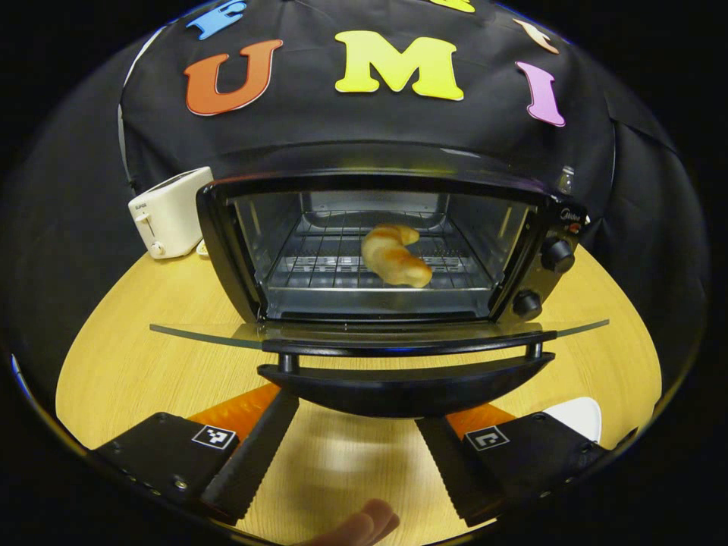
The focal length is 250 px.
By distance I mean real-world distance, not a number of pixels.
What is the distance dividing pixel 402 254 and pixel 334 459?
216mm

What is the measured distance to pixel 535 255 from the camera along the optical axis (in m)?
0.169

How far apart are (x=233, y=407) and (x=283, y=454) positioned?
0.376ft

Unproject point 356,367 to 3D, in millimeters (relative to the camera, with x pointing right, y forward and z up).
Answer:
(-7, 220, -104)

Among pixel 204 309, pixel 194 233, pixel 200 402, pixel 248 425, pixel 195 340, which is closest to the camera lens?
pixel 248 425

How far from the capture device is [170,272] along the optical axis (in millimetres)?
346

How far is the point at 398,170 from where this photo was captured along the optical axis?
0.470 feet

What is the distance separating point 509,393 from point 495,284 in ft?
0.434

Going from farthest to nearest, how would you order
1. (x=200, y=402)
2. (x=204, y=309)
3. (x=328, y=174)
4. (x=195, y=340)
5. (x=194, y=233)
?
(x=194, y=233), (x=204, y=309), (x=195, y=340), (x=200, y=402), (x=328, y=174)

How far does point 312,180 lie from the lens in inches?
5.54

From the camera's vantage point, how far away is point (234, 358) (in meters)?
0.224

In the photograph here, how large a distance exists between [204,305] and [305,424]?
0.232m

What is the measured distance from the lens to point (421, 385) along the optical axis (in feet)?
0.285

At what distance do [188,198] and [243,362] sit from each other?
381 mm

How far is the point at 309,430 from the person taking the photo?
0.546ft

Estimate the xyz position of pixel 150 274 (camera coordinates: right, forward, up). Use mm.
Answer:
(-422, 341, -1)

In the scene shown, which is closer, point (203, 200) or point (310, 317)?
point (203, 200)

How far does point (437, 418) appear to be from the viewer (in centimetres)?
8.9

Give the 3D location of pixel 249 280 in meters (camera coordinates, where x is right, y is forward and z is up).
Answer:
(-0.108, 0.209, -0.008)

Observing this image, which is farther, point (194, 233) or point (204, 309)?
point (194, 233)

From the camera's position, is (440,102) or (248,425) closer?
(248,425)

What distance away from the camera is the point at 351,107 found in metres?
0.453

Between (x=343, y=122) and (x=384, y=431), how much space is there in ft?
2.142
